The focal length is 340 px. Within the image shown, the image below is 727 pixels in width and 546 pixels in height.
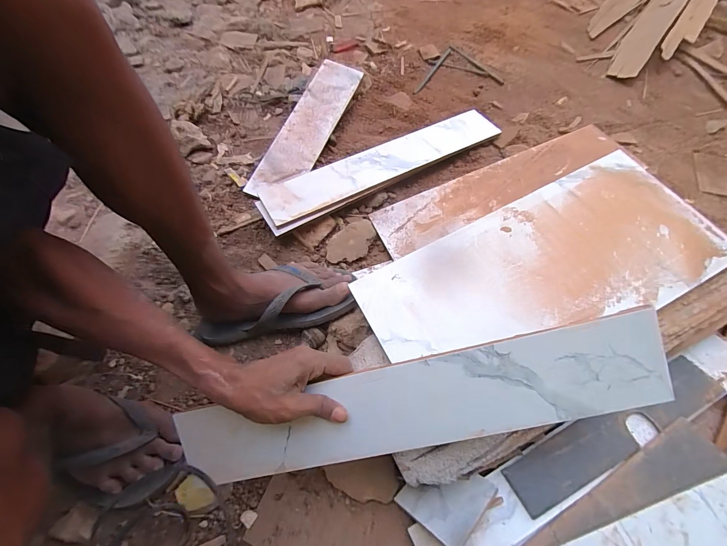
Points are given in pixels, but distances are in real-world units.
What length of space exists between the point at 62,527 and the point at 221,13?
3.977 feet

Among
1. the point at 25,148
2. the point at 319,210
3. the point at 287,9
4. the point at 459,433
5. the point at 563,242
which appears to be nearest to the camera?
the point at 25,148

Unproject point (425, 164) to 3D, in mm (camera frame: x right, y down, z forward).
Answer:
(118, -207, 651)

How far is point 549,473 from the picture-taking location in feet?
1.369

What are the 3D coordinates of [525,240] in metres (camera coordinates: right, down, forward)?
(0.233, -0.046, 0.489)

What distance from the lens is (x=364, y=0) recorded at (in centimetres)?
101.4

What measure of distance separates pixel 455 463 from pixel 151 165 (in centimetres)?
44.1

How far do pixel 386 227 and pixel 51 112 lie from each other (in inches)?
18.11

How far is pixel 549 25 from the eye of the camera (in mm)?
855

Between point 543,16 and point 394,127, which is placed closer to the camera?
point 394,127

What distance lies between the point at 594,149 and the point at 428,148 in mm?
315

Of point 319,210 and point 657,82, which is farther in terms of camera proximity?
point 657,82

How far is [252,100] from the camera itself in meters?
0.807

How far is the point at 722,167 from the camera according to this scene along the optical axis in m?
0.662

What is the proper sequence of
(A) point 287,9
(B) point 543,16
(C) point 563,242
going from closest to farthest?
1. (C) point 563,242
2. (B) point 543,16
3. (A) point 287,9

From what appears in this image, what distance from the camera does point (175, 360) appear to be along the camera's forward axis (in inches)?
12.60

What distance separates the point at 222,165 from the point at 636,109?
0.890m

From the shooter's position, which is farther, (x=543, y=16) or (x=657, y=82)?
(x=543, y=16)

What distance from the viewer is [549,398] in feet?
1.078

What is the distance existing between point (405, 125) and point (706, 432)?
28.16 inches

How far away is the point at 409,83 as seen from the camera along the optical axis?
82.9 cm

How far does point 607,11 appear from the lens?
865 mm

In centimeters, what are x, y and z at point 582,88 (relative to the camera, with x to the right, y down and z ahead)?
(49.0, -41.3, 76.3)
